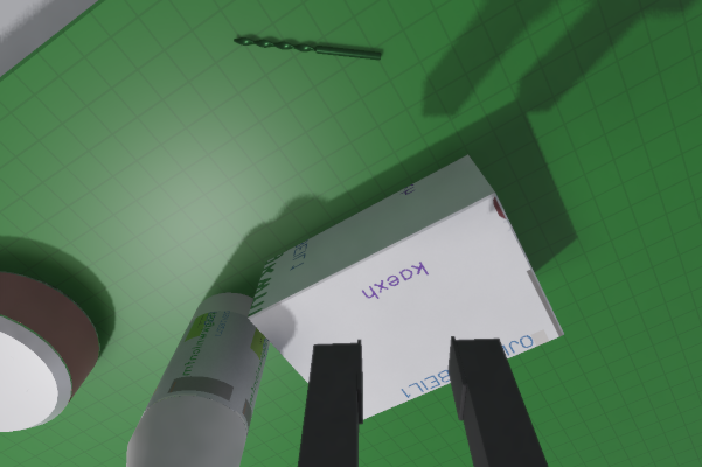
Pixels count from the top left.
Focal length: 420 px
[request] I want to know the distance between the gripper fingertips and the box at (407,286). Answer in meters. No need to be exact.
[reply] 0.05 m, roughly.
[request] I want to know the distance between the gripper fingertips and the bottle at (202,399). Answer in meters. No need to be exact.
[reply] 0.10 m, roughly.
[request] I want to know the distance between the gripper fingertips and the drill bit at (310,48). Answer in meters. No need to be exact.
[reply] 0.13 m, roughly.
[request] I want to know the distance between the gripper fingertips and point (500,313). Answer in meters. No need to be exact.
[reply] 0.07 m, roughly.
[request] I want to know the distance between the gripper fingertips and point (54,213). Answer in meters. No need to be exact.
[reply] 0.19 m, roughly.
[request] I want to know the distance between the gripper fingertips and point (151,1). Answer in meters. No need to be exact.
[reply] 0.16 m, roughly.
